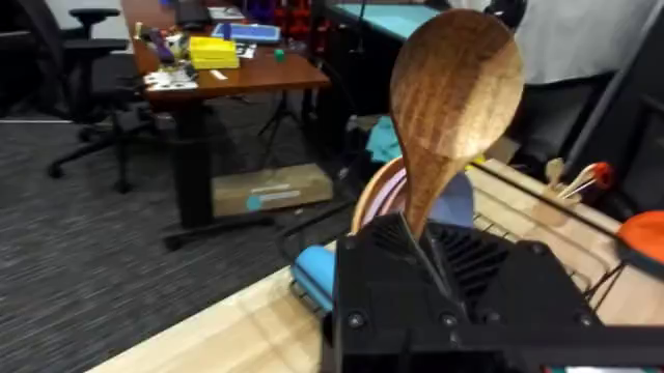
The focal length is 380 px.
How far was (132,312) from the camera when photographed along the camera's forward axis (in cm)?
149.3

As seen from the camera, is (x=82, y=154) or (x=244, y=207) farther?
(x=82, y=154)

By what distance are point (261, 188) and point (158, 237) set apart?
56.2 cm

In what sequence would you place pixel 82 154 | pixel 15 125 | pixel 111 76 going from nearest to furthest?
pixel 111 76, pixel 82 154, pixel 15 125

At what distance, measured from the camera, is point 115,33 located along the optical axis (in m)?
2.340

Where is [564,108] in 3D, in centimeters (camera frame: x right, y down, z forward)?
(124.1, -43.2, 198.7)

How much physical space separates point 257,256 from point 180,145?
2.082ft

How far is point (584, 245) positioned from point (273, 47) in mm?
1555

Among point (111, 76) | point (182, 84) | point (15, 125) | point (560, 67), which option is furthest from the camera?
point (15, 125)

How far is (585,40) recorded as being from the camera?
158.6cm

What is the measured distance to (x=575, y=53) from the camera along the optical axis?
161.0 centimetres

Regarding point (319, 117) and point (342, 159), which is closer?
point (342, 159)

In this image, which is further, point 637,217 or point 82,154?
point 82,154

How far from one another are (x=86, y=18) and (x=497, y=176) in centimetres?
227.6

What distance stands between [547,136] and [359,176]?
1.084 meters

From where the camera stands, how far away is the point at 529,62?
1.522 m

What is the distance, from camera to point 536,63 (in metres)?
1.540

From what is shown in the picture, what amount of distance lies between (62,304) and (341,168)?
163.4cm

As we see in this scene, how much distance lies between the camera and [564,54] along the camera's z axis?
158.5 centimetres

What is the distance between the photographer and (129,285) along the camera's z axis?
62.76 inches

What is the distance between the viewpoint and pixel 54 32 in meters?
1.790

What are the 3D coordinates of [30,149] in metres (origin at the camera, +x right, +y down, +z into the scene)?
(-1.836, -0.250, 2.323)

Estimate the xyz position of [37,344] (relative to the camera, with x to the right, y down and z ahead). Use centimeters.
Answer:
(-103.8, 55.0, 134.7)
